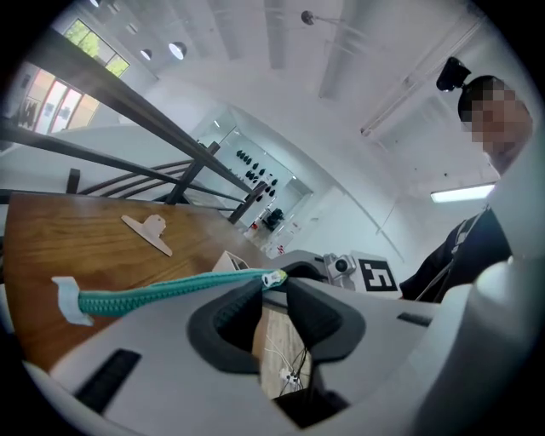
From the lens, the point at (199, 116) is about 96.2 in away.
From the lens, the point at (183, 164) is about 80.8 in away.
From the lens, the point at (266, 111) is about 85.6 in away.
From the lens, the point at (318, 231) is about 86.0 in away.
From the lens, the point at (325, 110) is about 84.0 in away.
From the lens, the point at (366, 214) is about 84.3 in away.
